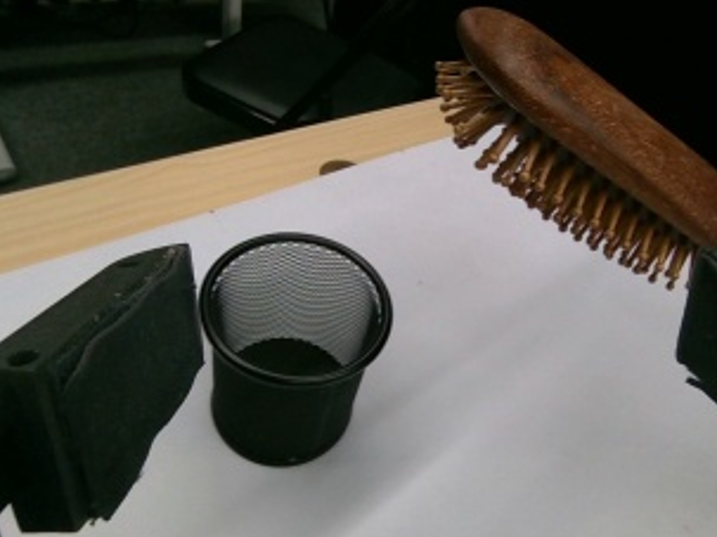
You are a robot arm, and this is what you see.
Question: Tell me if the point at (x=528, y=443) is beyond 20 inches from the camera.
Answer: No.

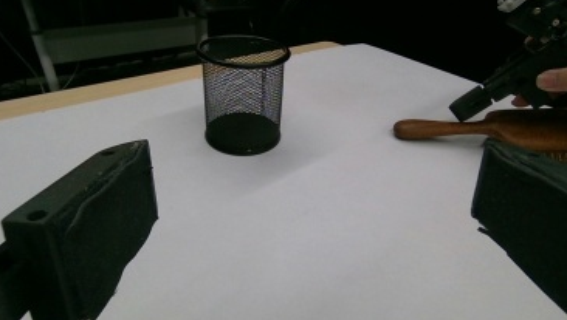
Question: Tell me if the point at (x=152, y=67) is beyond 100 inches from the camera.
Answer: No.

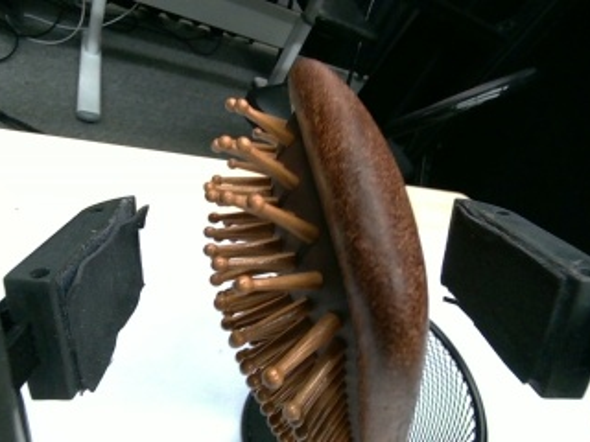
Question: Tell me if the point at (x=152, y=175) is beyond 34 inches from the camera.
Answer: No.

